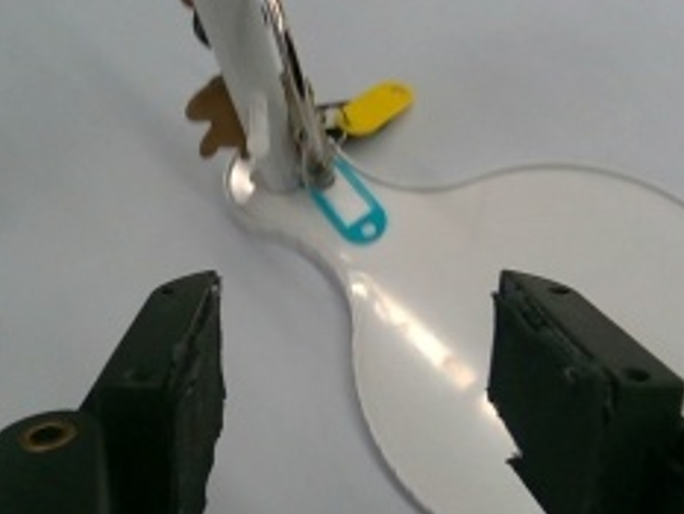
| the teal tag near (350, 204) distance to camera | 298 millimeters |
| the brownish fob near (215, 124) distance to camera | 282 millimeters |
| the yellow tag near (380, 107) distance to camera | 318 millimeters |
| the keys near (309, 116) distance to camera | 270 millimeters |
